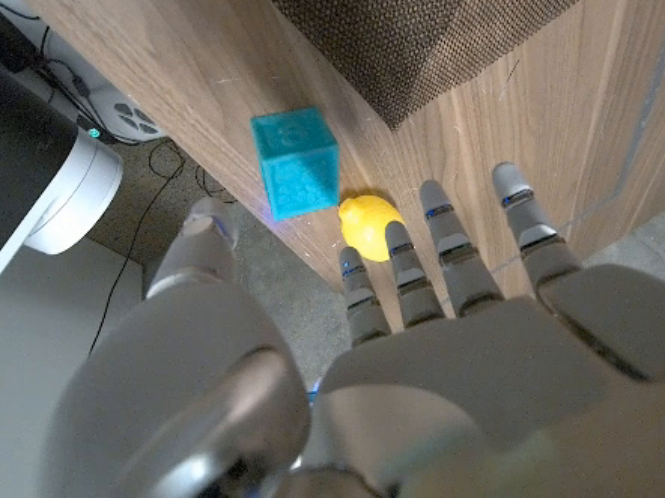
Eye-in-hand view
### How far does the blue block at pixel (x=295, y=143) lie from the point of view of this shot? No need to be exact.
It's roughly 0.24 meters from the lens.

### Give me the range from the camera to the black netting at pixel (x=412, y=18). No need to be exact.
The black netting at pixel (x=412, y=18) sits about 0.25 meters away.

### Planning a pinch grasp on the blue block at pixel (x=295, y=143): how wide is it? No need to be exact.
Approximately 0.05 meters.

